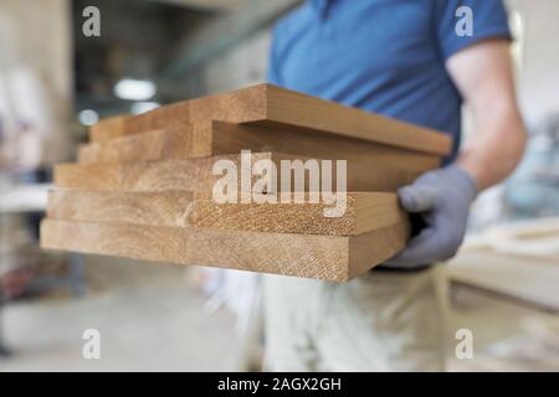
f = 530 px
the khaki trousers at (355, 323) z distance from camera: 40 inches
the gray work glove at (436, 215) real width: 4 inches
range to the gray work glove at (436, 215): 33 inches
